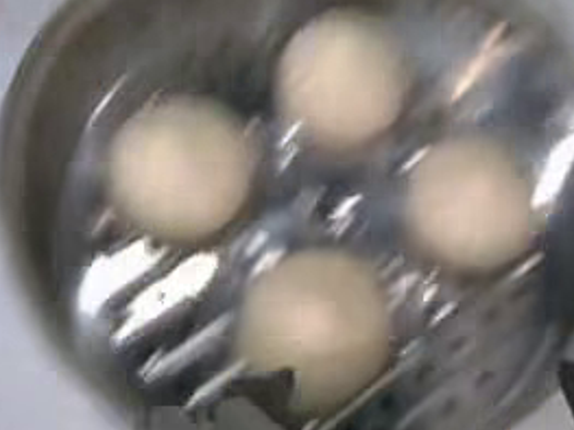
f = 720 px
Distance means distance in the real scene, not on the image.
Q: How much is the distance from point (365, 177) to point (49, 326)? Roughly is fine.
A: Around 18 cm
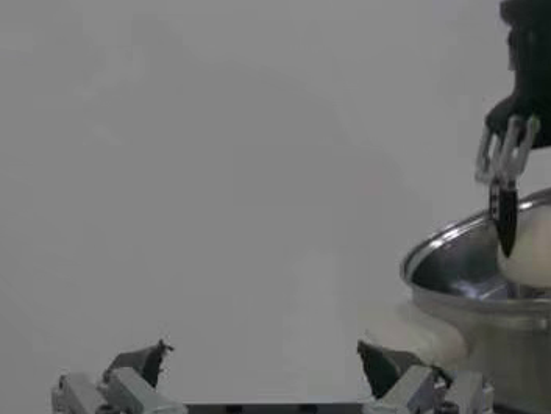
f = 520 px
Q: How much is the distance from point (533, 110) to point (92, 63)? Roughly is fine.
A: Around 46 cm
